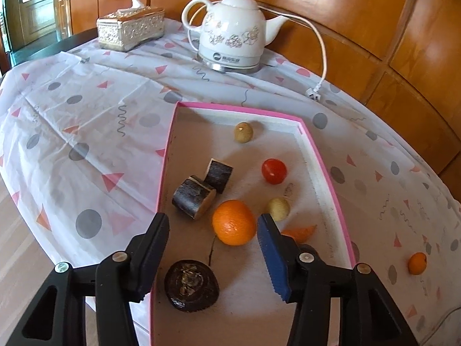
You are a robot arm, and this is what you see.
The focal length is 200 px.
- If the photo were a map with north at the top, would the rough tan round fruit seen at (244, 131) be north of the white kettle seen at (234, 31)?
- No
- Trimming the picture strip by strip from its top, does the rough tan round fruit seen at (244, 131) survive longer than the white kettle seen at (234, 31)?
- Yes
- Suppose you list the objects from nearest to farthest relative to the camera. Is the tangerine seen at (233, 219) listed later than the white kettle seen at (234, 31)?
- No
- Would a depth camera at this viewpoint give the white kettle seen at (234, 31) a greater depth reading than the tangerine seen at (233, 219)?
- Yes
